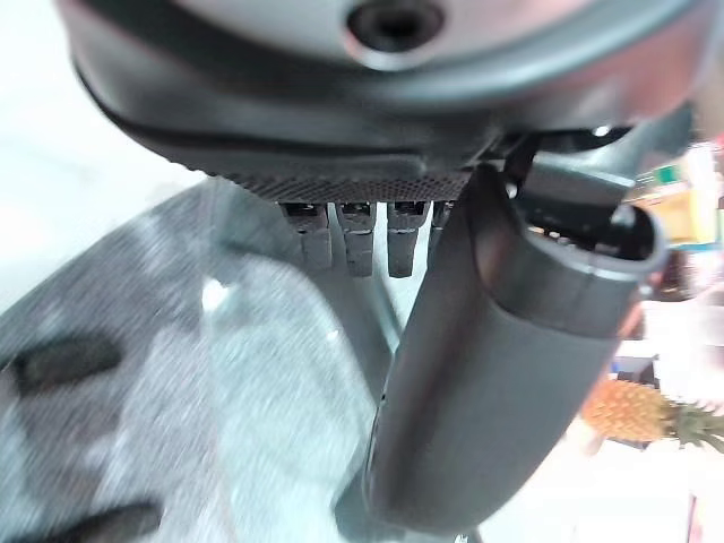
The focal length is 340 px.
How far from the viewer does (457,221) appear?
0.222 feet

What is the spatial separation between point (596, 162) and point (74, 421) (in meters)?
0.691

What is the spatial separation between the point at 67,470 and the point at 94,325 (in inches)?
8.36

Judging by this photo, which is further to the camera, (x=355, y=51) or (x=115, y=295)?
(x=115, y=295)

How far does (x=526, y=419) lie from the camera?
0.065 meters

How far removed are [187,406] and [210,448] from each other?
0.290 ft

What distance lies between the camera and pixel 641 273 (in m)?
0.053

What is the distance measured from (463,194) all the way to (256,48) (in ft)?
0.139

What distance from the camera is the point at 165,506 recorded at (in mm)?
556

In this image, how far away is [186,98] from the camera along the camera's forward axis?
0.164ft

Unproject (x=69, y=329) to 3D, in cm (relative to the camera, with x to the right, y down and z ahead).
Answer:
(-44.6, 6.4, 49.6)

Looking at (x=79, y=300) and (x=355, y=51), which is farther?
(x=79, y=300)

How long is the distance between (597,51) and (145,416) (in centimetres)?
68.5

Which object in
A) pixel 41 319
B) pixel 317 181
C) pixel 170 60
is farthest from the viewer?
pixel 41 319

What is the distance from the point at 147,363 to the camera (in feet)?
1.810

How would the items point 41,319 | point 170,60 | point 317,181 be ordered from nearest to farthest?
1. point 170,60
2. point 317,181
3. point 41,319

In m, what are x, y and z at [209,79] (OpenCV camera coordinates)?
(-0.023, -0.028, 0.047)

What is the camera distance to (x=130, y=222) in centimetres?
54.6

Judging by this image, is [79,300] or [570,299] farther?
[79,300]

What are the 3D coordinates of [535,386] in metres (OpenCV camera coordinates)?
(0.028, 0.018, 0.061)

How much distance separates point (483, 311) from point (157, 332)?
2.084ft

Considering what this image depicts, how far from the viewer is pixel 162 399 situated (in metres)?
0.565

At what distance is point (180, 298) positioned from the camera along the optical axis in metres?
0.588
